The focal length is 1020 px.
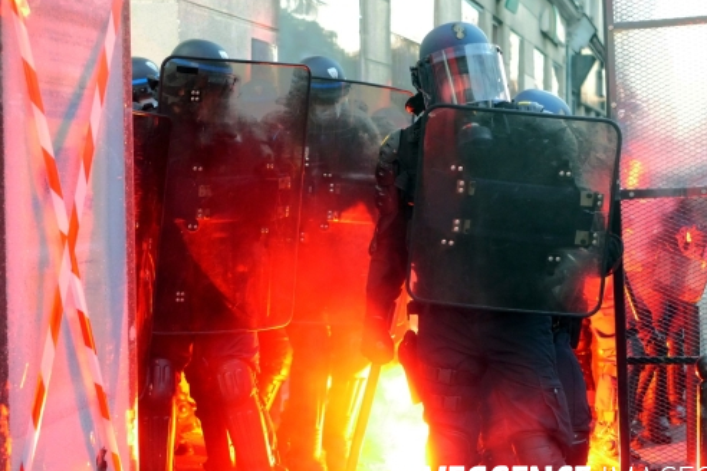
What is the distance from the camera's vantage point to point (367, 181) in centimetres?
505

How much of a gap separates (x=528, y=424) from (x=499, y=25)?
1432cm

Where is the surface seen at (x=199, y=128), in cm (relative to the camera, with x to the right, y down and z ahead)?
(-61, -42, 403)

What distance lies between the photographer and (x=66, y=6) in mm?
2296

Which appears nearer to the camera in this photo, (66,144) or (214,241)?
(66,144)

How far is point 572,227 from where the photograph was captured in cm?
361

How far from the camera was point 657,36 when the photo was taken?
12.8ft

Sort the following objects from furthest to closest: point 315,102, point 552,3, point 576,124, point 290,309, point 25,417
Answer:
point 552,3 → point 315,102 → point 290,309 → point 576,124 → point 25,417

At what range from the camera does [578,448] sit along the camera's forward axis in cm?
391

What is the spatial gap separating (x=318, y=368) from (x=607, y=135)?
2.21 m

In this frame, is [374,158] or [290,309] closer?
[290,309]

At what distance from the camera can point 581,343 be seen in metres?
5.41

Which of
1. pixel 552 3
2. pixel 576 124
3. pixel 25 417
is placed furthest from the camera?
pixel 552 3

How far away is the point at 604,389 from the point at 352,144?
183 centimetres

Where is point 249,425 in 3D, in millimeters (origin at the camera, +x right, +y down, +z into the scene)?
(-429, 783, 4202)

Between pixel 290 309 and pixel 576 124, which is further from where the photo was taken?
pixel 290 309

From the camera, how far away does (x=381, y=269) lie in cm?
412

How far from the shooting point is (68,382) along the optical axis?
232 cm

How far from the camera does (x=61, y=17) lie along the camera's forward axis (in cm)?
227

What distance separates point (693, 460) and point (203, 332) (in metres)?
1.95

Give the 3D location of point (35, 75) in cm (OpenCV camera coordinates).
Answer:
(-68, -34, 218)

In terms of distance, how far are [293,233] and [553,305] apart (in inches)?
46.2

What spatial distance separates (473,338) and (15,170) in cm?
204
